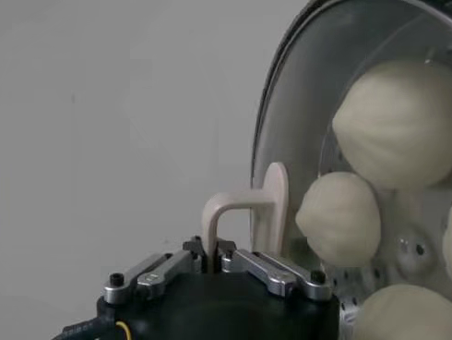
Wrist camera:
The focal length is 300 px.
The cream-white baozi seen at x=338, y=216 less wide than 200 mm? yes
